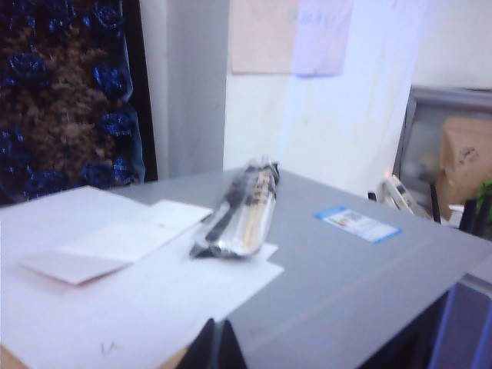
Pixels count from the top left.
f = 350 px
[request] Would you say the plastic-wrapped packet seen at (238, 211) is less than 9 centimeters from the gripper's fingertips? Reply YES or NO.
[reply] NO
